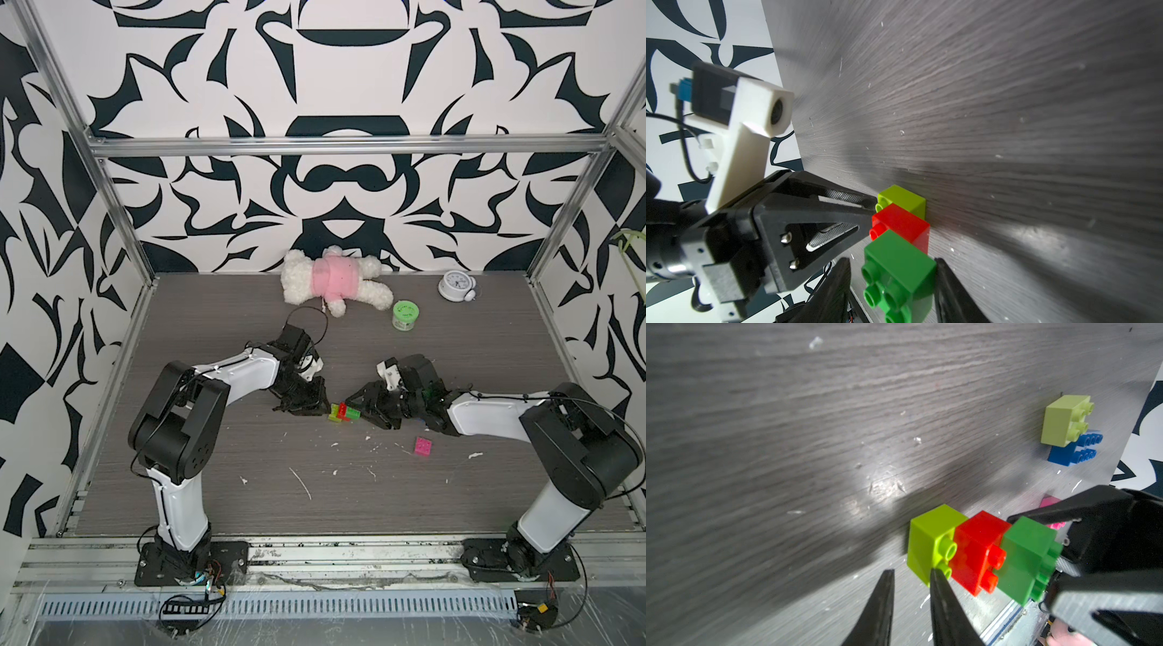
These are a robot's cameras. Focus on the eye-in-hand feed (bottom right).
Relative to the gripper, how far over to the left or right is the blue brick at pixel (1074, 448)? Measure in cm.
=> 15.5 to the right
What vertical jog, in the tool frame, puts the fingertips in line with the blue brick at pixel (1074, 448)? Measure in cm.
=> 3.5 up
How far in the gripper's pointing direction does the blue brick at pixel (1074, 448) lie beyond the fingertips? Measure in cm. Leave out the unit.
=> 10.0
